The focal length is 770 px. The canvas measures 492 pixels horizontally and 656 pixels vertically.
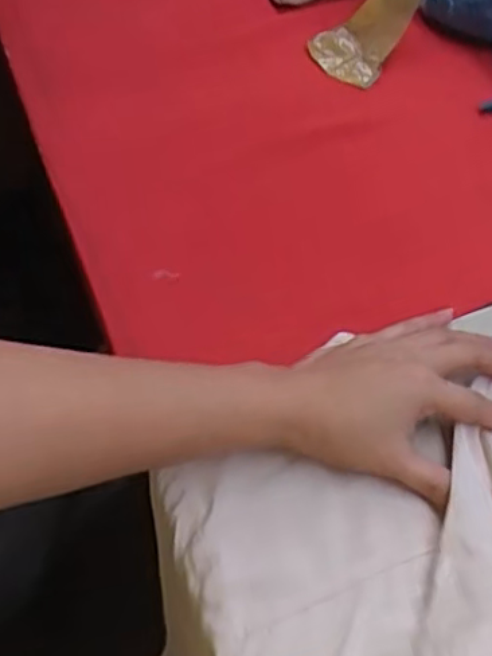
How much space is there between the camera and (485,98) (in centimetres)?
63.4

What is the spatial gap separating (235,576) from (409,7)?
482 mm

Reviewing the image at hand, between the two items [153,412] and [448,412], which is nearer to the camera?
[153,412]

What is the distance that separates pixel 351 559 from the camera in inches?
16.41

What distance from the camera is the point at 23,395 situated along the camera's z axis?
0.341 metres

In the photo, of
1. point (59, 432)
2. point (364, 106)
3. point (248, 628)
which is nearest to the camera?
point (59, 432)

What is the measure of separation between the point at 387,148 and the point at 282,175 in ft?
0.307

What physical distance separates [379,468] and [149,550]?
744 mm

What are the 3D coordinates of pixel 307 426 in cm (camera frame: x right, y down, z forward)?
(3.3, 5.2, 41.6)

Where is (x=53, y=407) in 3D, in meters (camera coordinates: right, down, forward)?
(-0.084, 0.034, 0.350)

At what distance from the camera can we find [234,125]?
2.144 ft

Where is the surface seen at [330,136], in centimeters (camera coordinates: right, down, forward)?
(6.9, -15.6, 61.4)

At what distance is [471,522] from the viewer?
16.00 inches

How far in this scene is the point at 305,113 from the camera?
0.608m

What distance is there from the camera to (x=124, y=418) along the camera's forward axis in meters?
0.368

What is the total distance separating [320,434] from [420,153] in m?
0.306

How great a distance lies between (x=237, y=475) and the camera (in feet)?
1.433

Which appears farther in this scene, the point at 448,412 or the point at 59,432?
the point at 448,412

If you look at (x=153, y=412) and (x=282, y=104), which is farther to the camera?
(x=282, y=104)

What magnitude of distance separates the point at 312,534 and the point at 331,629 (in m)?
0.048

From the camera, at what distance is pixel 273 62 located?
26.21 inches

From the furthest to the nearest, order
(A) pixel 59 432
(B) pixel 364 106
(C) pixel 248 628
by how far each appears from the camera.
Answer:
(B) pixel 364 106 > (C) pixel 248 628 > (A) pixel 59 432
